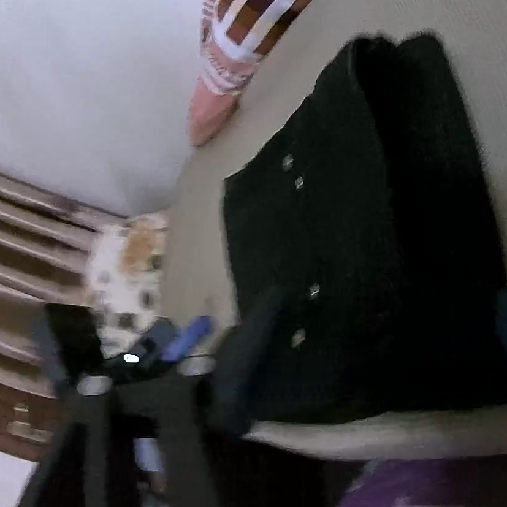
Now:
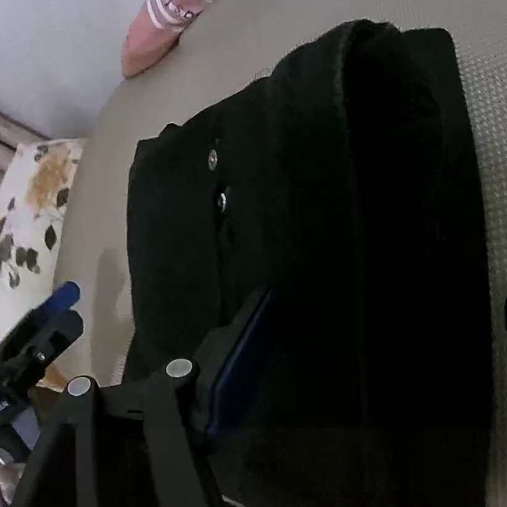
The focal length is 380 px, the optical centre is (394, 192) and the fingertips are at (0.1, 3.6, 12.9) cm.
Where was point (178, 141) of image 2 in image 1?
[258, 160]
